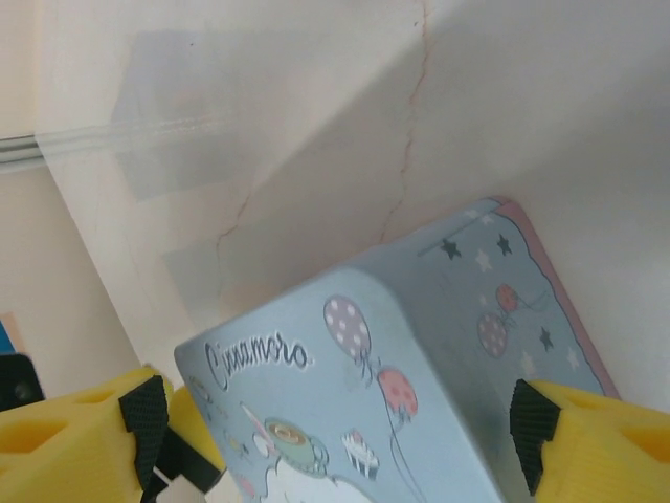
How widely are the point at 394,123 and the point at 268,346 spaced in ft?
0.32

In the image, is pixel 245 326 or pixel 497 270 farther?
pixel 245 326

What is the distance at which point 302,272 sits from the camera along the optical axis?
0.24m

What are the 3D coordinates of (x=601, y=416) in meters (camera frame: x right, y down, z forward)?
(0.048, 0.029, 0.072)

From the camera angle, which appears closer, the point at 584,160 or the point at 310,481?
the point at 584,160

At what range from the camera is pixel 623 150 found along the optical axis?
4.45 inches

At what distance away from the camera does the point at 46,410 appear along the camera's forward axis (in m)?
0.07

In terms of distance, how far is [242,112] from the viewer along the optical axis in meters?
0.23

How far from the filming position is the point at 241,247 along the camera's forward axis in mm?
281

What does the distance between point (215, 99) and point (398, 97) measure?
0.13m

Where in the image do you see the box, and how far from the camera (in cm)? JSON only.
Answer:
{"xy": [419, 355], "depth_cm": 8.9}

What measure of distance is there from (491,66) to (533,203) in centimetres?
4.6

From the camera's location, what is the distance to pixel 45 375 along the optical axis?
0.61 m

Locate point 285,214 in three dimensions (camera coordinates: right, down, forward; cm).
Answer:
(-2.7, -2.1, 23.3)

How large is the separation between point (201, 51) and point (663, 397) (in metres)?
0.27

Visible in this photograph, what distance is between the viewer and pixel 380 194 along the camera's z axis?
179 mm

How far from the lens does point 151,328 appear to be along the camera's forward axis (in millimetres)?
516

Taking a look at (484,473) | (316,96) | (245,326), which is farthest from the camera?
(316,96)
